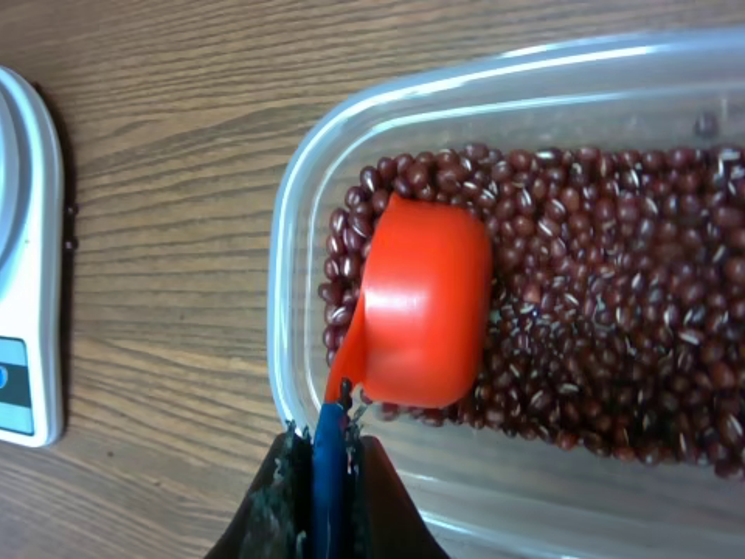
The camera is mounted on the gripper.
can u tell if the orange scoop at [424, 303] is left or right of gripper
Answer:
Right
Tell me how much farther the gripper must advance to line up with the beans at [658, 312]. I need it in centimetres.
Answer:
5.5 cm
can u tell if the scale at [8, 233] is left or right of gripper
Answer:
Left
